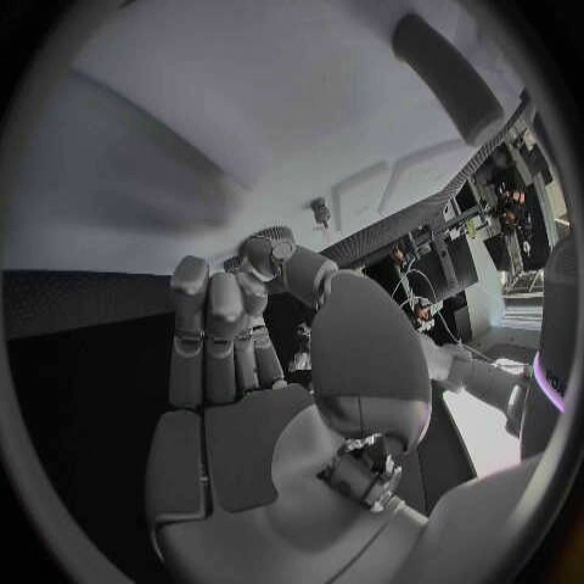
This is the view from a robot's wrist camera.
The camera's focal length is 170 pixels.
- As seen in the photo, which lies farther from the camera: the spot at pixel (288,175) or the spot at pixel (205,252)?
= spot at pixel (205,252)
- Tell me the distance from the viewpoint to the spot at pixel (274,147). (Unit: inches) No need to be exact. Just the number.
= 3
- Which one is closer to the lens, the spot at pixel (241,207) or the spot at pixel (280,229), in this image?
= spot at pixel (241,207)
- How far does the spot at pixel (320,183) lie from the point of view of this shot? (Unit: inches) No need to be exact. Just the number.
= 4
